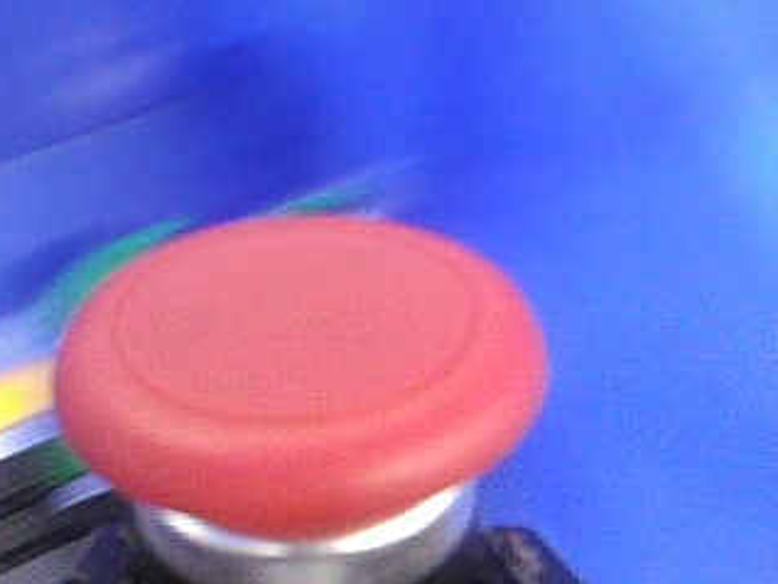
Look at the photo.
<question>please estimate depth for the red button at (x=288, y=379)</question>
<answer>9.1 cm</answer>
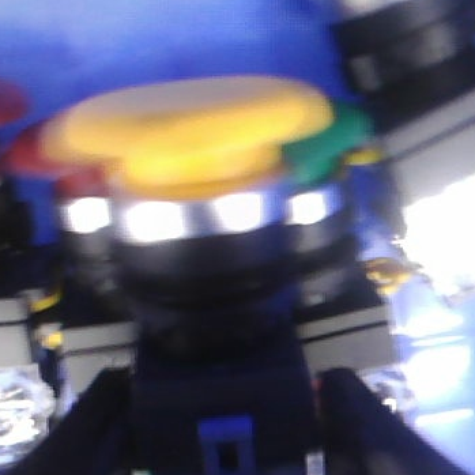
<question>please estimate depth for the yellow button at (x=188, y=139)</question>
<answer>8.8 cm</answer>
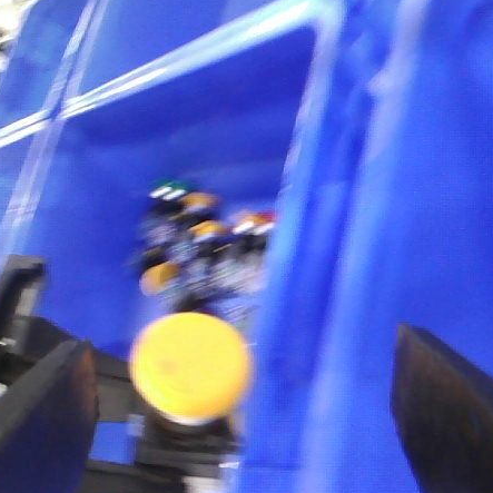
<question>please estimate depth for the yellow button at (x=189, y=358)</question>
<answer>18.1 cm</answer>
